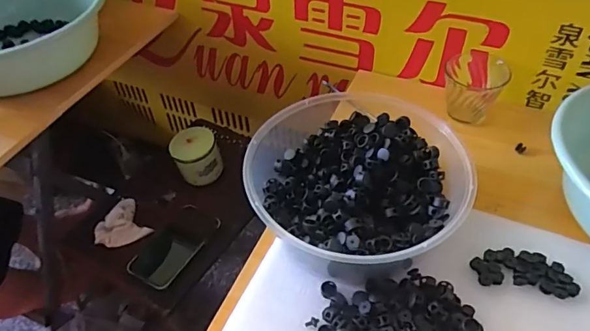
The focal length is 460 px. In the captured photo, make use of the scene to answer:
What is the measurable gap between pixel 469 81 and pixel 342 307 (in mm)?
430

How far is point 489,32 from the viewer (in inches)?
26.13

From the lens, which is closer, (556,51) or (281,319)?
(281,319)

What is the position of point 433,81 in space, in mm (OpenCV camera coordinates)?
(231, -141, 762)

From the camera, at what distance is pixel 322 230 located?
18.66 inches

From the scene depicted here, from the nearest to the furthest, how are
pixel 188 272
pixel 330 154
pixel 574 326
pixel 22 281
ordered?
pixel 574 326 < pixel 330 154 < pixel 188 272 < pixel 22 281

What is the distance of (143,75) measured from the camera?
1367 mm

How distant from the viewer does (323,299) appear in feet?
1.618

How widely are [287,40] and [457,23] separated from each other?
1.007 feet

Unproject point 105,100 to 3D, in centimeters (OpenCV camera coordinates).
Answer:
(-64.9, -22.5, 156.2)

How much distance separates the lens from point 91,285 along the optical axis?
1.121 metres

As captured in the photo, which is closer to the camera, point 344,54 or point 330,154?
point 330,154

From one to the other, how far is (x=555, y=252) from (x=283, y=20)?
56.7cm

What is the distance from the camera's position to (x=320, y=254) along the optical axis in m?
0.435

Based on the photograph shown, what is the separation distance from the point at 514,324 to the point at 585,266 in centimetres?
11.1

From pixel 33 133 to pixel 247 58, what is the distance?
0.418m

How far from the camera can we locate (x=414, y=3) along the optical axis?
0.698 metres

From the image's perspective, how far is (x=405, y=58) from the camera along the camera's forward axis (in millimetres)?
759

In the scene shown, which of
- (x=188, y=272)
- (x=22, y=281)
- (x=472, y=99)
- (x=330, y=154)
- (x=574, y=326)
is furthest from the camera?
(x=22, y=281)

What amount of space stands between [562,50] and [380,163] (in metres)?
0.325

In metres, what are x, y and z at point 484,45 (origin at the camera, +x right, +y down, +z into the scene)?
(0.282, -0.179, 0.677)

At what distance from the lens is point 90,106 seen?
152.1cm

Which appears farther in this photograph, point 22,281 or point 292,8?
point 22,281
